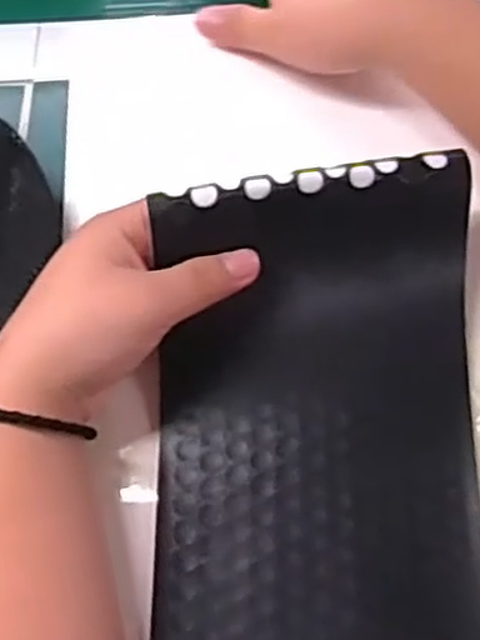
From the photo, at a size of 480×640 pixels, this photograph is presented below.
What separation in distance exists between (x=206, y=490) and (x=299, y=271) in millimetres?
102

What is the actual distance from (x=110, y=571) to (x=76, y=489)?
0.035 meters

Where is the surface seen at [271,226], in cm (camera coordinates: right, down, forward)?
(1.4, -4.1, 36.9)

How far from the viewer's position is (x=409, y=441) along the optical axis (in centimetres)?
34.8

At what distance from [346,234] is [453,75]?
0.086 metres

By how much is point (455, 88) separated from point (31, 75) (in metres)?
0.227

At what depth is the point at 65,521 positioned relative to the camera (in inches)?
12.52

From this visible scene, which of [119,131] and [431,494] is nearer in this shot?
[431,494]

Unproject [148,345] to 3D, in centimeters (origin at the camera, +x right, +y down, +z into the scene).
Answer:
(-3.6, 1.0, 33.4)

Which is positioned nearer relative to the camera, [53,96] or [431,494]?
[431,494]

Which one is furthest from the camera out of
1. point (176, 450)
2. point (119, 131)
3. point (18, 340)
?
point (119, 131)

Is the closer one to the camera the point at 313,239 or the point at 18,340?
the point at 18,340

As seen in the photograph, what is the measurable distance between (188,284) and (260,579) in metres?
0.121

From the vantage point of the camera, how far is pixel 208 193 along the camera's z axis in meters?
0.335

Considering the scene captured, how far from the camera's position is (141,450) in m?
0.367

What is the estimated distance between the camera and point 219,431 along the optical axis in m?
0.362

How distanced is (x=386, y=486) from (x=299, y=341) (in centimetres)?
7.3

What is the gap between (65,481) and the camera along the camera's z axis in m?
0.323

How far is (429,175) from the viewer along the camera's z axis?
1.147 ft

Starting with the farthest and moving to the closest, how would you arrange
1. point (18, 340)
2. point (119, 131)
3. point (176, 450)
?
point (119, 131)
point (176, 450)
point (18, 340)

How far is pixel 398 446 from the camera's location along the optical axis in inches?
13.74

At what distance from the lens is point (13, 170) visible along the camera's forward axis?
1.328 ft

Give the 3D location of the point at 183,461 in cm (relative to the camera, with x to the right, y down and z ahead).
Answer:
(-2.4, 6.0, 35.8)
